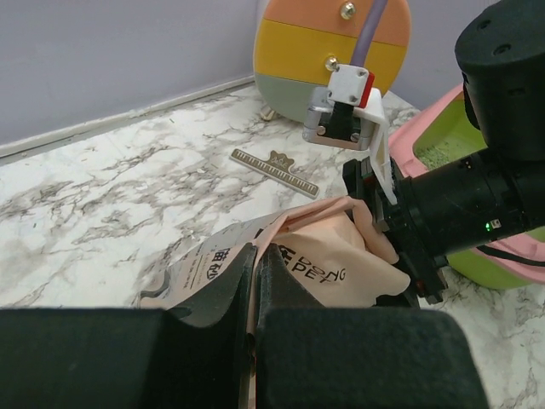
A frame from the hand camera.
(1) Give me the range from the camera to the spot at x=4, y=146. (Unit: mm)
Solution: 454 millimeters
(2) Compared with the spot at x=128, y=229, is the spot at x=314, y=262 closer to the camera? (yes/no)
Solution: yes
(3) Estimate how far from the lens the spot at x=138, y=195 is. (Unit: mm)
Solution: 445 millimeters
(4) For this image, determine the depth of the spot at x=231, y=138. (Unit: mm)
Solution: 553 millimeters
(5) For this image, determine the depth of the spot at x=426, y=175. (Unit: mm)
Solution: 213 millimeters
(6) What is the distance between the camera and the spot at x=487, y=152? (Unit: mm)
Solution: 194 millimeters
